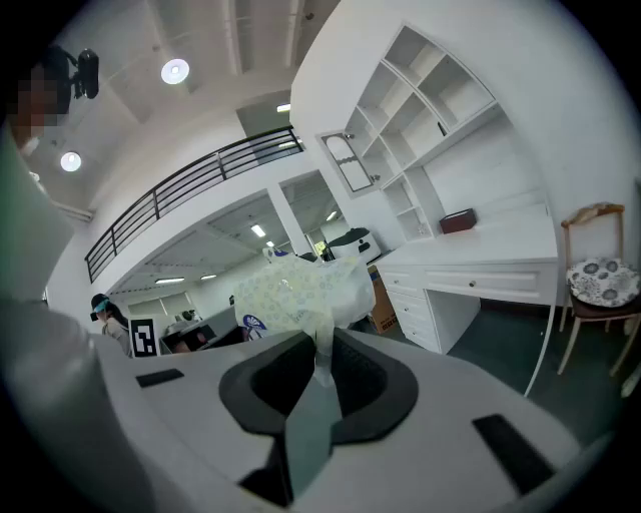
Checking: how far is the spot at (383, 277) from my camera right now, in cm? roughly 109.0 centimetres
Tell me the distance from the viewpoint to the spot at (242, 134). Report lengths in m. roughly 2.316 metres
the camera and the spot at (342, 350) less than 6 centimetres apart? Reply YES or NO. NO
